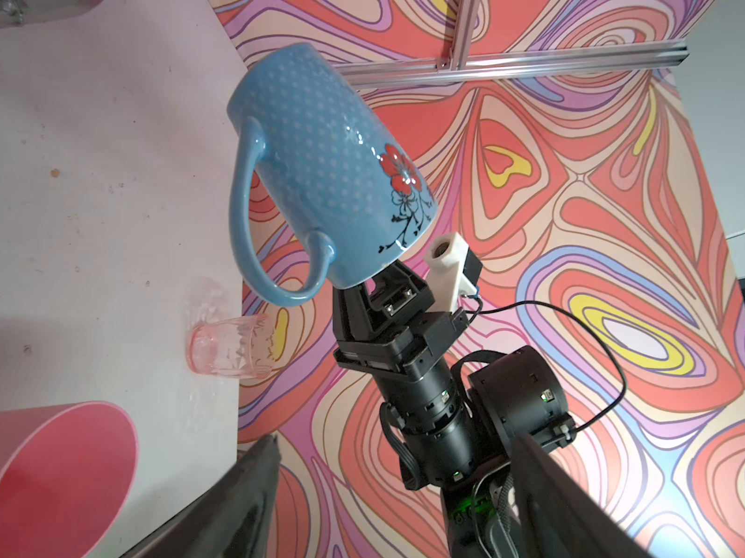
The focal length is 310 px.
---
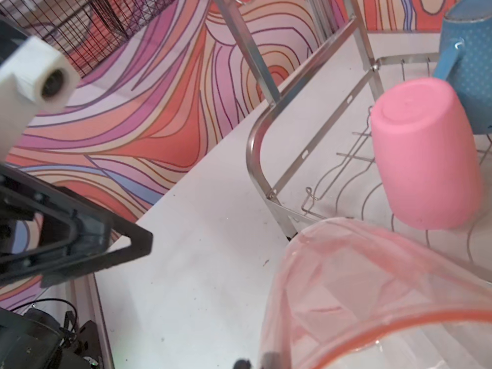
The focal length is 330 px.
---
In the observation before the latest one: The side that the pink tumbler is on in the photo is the left.
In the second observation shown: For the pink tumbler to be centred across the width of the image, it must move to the left.
